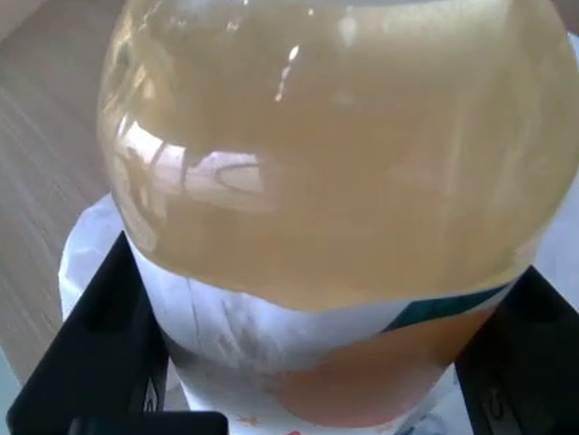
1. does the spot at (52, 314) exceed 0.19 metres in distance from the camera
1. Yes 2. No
1
